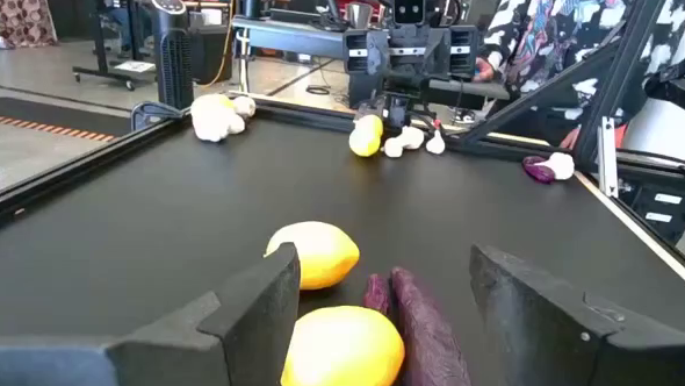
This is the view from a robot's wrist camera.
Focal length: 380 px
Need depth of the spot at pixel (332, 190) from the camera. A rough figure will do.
50 centimeters.

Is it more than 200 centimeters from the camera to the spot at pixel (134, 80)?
Yes.

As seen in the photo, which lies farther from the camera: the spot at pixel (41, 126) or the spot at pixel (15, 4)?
The spot at pixel (15, 4).

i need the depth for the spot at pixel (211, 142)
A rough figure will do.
61 centimeters.

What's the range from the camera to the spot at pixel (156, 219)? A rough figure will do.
40 centimeters.

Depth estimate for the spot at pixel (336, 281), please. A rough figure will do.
32 centimeters.

